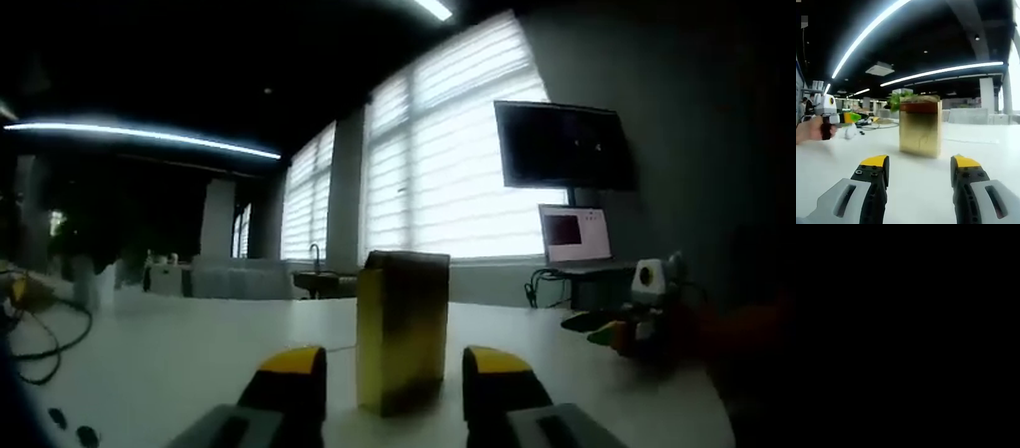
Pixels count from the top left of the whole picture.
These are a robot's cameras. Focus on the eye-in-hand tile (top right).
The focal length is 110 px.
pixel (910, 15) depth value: 175.5 cm.
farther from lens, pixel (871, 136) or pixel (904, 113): Pixel (871, 136).
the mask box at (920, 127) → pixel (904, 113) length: 6.6 cm.
